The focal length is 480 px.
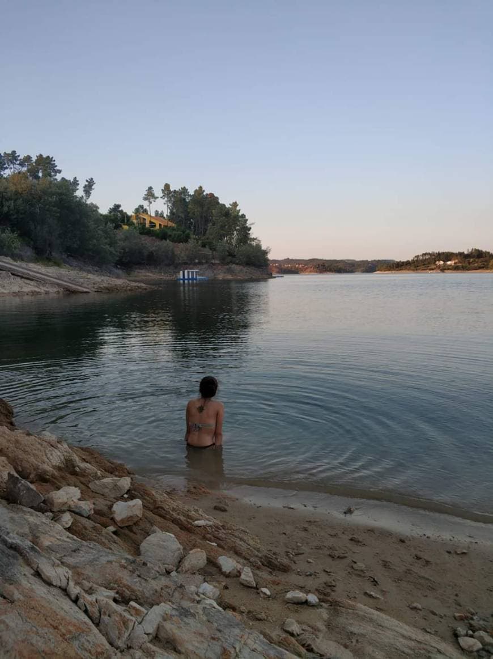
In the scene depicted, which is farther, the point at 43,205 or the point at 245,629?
the point at 43,205

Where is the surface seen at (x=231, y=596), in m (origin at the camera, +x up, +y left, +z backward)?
(-2.49, 0.14, -4.44)

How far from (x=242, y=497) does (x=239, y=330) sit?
21760 millimetres

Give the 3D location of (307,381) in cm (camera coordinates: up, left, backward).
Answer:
(-173, -204, -1598)

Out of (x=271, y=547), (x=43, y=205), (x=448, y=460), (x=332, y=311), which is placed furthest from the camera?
(x=43, y=205)

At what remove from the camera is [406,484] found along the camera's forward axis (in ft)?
27.7

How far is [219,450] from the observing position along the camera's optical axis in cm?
1013

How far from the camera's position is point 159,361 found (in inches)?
767

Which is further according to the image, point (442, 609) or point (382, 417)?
point (382, 417)

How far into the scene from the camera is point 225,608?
4.16 metres

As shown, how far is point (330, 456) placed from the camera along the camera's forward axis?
9.73 m

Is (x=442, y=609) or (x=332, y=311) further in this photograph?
(x=332, y=311)

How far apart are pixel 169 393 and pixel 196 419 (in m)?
4.65

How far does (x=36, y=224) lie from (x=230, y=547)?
277 ft

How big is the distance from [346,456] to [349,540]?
11.2 feet

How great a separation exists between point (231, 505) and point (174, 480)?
1599 millimetres

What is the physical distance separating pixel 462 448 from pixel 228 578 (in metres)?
6.96

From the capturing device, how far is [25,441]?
6375 millimetres

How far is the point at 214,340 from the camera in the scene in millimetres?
25594

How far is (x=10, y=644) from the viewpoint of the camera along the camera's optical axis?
283cm

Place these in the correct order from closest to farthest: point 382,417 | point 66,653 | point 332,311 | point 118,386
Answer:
point 66,653
point 382,417
point 118,386
point 332,311

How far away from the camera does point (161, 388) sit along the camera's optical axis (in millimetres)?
15227

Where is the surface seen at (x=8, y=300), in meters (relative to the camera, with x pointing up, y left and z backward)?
(3.08, 24.85, -49.84)
